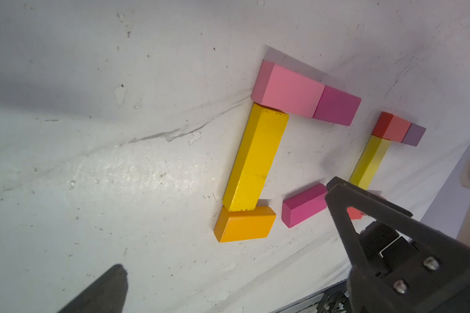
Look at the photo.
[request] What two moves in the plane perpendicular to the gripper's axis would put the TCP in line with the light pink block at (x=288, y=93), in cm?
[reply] To center the light pink block at (x=288, y=93) on the tool axis, the gripper moves 3.8 centimetres to the right and 4.7 centimetres up.
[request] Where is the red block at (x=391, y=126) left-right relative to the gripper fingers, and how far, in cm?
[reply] Roughly 19.1 centimetres to the right for the red block at (x=391, y=126).
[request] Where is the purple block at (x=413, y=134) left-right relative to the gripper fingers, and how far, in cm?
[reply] Roughly 25.3 centimetres to the right for the purple block at (x=413, y=134).
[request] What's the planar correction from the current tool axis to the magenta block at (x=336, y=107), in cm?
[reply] The sideways and vertical offset from the gripper's axis to the magenta block at (x=336, y=107) is 9.1 centimetres to the right and 2.8 centimetres up.
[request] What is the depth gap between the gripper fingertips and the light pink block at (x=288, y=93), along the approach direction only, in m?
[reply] 0.111 metres in the pointing direction.
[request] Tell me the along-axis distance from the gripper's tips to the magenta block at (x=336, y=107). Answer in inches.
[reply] 5.6 inches forward.
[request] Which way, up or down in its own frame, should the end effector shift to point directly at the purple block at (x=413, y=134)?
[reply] To aim directly at the purple block at (x=413, y=134), the end effector must shift, in its own frame, down.
